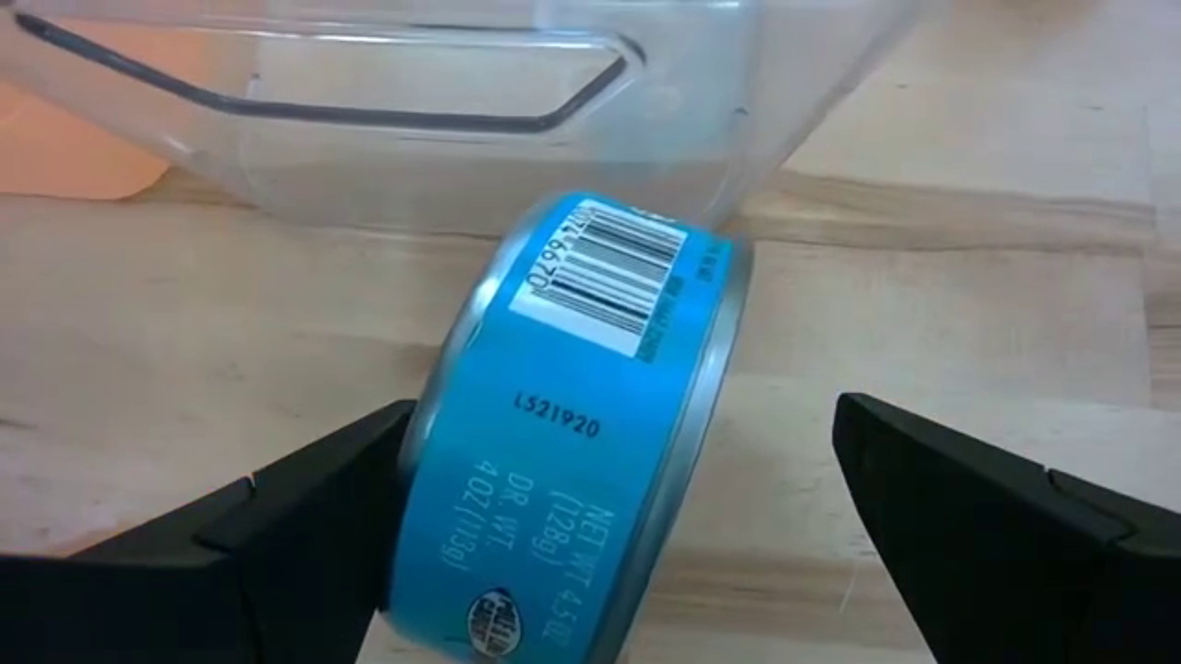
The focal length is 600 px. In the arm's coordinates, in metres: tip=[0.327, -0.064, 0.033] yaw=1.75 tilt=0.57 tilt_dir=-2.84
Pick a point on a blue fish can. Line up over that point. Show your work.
Blue fish can: at (556, 436)
Going straight down, the gripper lands at: (643, 429)
Error right in the image ≈ -0.011 m
Error up in the image ≈ -0.003 m
Image right, in the arm's axes = (cos(yaw), sin(yaw)) = (cos(1.75), sin(1.75)) = (-0.178, 0.984)
Image up, in the arm's axes = (-sin(yaw), cos(yaw)) = (-0.984, -0.178)
Move = error right · image right + error up · image up = -0.011 · (-0.178, 0.984) + (-0.003) · (-0.984, -0.178) = (0.005, -0.010) m
Goal = tip + move = (0.327, -0.064) + (0.005, -0.010) = (0.332, -0.074) m
Length of the move = √(0.005² + (-0.010)²) = 0.011 m
Lined up before moving (within 0.02 m)? 0.011 < 0.02, so yes
